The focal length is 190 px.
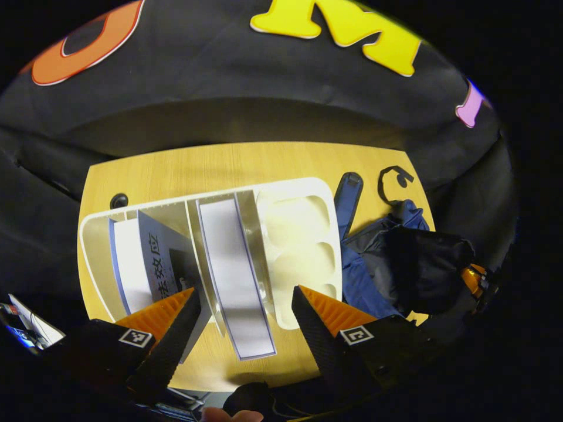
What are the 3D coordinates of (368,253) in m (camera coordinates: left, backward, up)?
(-0.205, -0.387, -0.108)

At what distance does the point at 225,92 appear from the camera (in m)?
0.271

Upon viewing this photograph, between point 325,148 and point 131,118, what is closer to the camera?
point 131,118

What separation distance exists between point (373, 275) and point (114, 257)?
1.563 ft

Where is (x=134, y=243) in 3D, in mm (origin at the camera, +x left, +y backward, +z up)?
(118, -114, -31)

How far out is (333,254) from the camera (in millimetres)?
234

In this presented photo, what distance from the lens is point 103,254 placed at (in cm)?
17.9

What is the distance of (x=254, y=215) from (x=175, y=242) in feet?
0.359

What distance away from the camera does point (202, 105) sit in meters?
0.287

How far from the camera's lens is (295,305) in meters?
0.139

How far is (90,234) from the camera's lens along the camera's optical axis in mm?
156

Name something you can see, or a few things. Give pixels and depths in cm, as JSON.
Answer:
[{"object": "blue schoolbag", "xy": [358, 281], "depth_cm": 36.6}, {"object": "white-edged book", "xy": [235, 270], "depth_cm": 14.8}, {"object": "white bookshelf", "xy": [295, 193], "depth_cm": 21.7}]

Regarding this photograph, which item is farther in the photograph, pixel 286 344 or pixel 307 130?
pixel 307 130

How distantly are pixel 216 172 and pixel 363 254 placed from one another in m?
0.406

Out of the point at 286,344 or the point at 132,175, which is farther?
the point at 132,175

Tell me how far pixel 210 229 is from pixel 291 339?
0.353 m

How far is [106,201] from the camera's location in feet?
1.042

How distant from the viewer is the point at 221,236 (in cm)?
15.4
